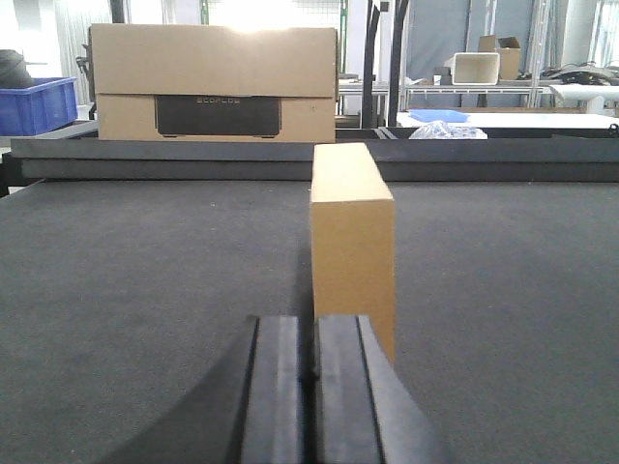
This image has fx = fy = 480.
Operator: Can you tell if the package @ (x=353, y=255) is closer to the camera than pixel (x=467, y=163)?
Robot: Yes
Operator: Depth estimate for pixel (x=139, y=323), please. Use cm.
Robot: 44.5 centimetres
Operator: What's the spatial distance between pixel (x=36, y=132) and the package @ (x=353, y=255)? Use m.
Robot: 1.548 metres
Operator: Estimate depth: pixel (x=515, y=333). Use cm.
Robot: 43.7 centimetres
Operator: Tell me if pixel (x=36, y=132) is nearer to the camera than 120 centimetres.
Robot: No
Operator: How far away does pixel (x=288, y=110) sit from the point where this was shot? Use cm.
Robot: 95.3 centimetres
